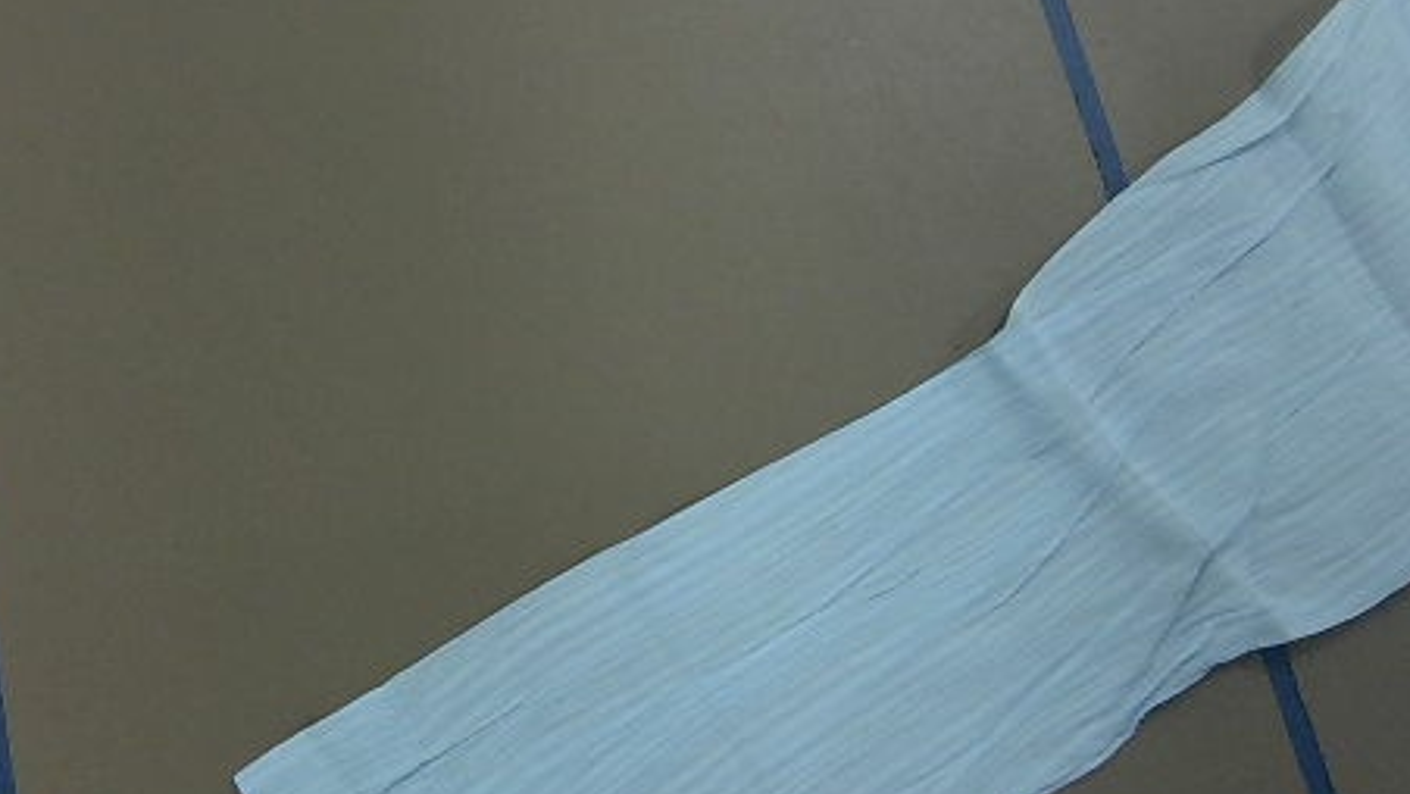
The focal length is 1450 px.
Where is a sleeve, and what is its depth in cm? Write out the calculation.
Location: (1214, 442)
Endpoints: (814, 445), (1053, 788)
Size in pixels = √((1053 − 814)² + (788 − 445)²) = 418 px
Actual size ≈ 13.2 cm
Depth = focal length × actual size / size in pixels = 1450 × 13.2 / 418 = 45.8 cm
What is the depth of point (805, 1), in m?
0.524
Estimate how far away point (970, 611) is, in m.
0.470
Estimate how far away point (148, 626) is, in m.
0.422
